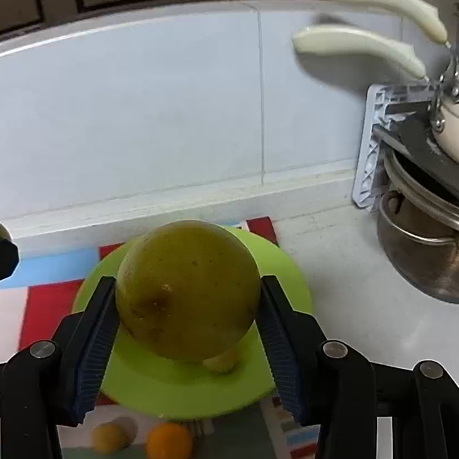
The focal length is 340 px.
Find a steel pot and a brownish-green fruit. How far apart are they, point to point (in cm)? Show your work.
Steel pot: pixel (438, 244), depth ~ 23.3 cm
Brownish-green fruit: pixel (187, 291), depth ~ 9.5 cm
Gap across the image ~ 21.4 cm
Depth gap = 23.3 - 9.5 = 13.8 cm
Distance = sqrt(gap across the image**2 + depth gap**2) = sqrt(21.4**2 + 13.8**2) = 25.5 cm
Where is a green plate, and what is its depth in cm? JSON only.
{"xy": [143, 382], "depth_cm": 24.6}
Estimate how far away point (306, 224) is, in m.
0.404
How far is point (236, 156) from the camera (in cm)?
38.0
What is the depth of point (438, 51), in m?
0.333
